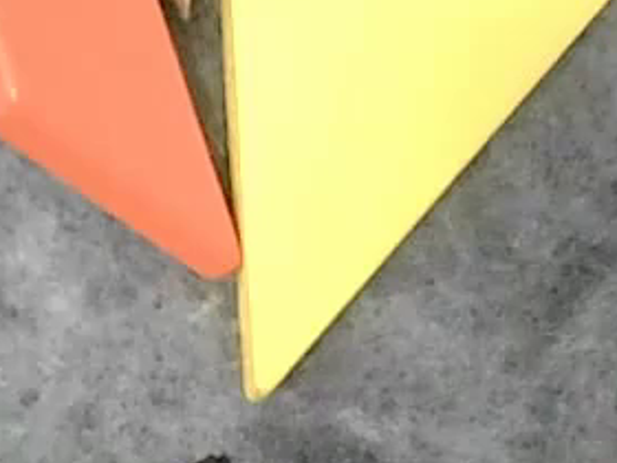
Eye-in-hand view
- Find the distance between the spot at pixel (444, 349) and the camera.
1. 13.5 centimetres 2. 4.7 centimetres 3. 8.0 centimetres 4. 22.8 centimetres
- 1
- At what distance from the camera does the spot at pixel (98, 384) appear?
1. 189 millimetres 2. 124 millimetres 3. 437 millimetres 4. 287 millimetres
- 2
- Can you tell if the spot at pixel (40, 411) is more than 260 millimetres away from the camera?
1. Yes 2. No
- 2
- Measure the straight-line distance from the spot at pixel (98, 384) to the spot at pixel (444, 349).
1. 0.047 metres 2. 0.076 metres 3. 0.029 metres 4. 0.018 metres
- 1
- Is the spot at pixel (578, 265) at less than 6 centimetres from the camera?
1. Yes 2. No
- 2
